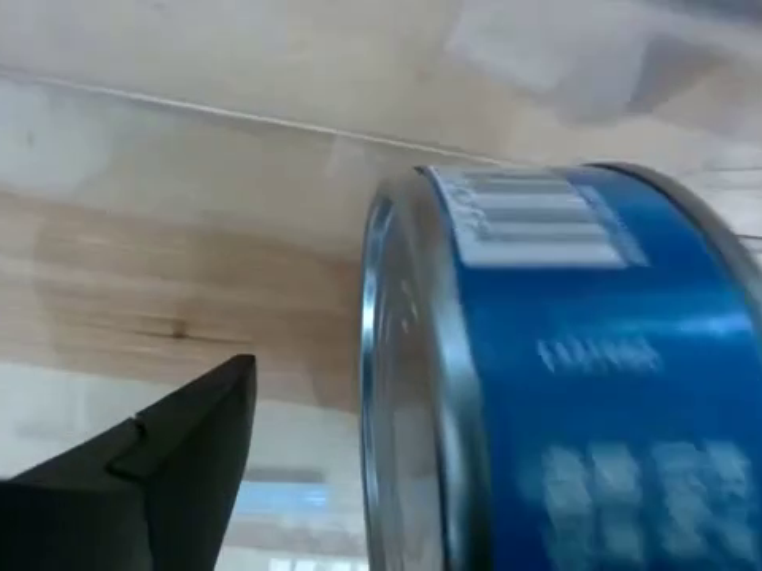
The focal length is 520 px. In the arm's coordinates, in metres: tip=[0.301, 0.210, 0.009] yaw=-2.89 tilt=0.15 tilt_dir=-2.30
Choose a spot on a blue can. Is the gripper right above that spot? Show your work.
Blue can: pixel (592, 381)
Going straight down, the gripper lands at: (383, 367)
Gap right in the image: about 0.008 m
Gap up in the image: about 0.025 m (measured in the arm's xy plane; from this camera angle, the point appears below the landing spot)
Image right, in the arm's axes = (cos(yaw), sin(yaw)) = (cos(-2.89), sin(-2.89)) = (-0.969, -0.249)
Image up, in the arm's axes = (-sin(yaw), cos(yaw)) = (0.249, -0.969)
Move = gap right * image right + gap up * image up = 0.008 * (-0.969, -0.249) + 0.025 * (0.249, -0.969) = (-0.002, -0.026) m
Goal = tip + move = (0.301, 0.210) + (-0.002, -0.026) = (0.299, 0.184) m
Length of the move = sqrt((-0.002)^2 + (-0.026)^2) = 0.026 m
Lined up (within 0.02 m)? 0.026 >= 0.02, so no
